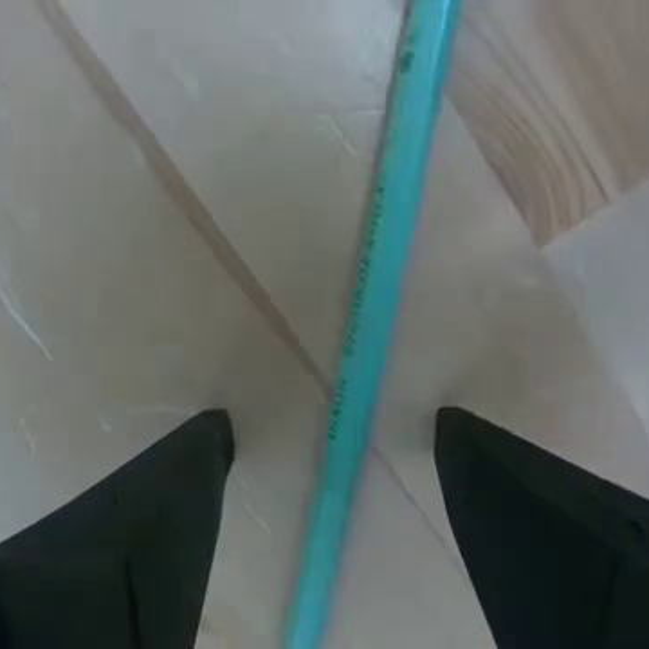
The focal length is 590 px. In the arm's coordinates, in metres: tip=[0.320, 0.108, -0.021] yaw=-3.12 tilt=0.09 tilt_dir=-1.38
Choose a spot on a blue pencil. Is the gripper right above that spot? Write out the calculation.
Blue pencil: pixel (372, 316)
Spot straight below the gripper: (328, 427)
Gap right in the picture ~ 0.006 m
Gap up in the picture ~ 0.024 m
Picture right, in the arm's axes = (cos(yaw), sin(yaw)) = (cos(-3.12), sin(-3.12)) = (-1.000, -0.022)
Picture up, in the arm's axes = (-sin(yaw), cos(yaw)) = (0.022, -1.000)
Move = gap right * picture right + gap up * picture up = 0.006 * (-1.000, -0.022) + 0.024 * (0.022, -1.000) = (-0.005, -0.024) m
Goal = tip + move = (0.320, 0.108) + (-0.005, -0.024) = (0.315, 0.084) m
Distance to move = sqrt((-0.005)**2 + (-0.024)**2) = 0.025 m
Lined up (within 0.02 m)? 0.025 >= 0.02, so no
